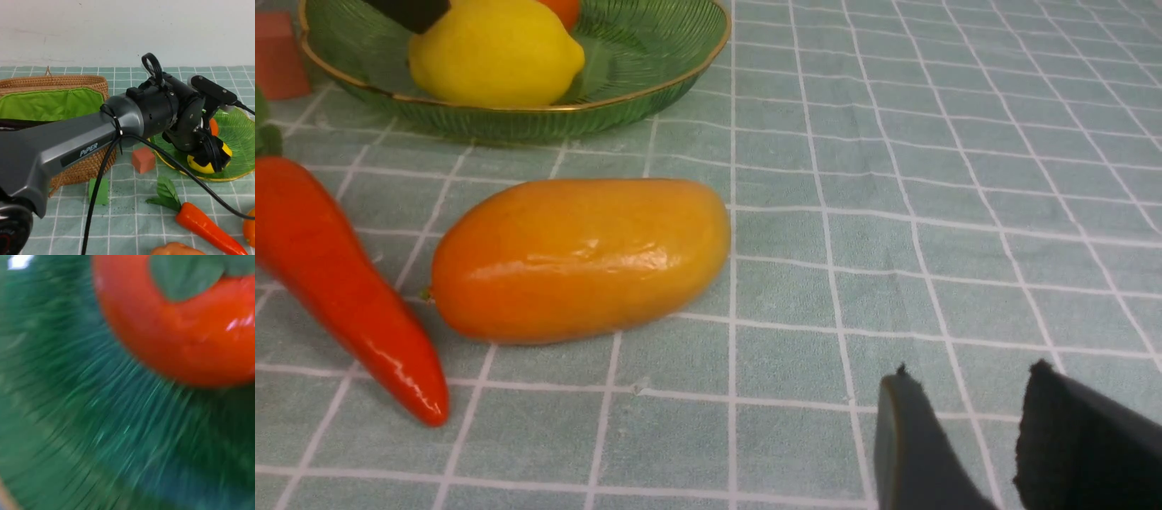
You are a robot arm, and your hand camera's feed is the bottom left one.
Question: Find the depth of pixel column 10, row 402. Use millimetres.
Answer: ~200 mm

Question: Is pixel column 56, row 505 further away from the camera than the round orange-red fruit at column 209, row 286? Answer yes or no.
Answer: yes

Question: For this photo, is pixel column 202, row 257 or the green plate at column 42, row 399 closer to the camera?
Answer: pixel column 202, row 257

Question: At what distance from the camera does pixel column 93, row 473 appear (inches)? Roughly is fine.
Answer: ~8 in

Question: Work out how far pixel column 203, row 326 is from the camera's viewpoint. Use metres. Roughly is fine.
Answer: ~0.15 m

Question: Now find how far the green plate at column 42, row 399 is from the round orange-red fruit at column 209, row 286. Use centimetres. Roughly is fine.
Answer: ~9 cm

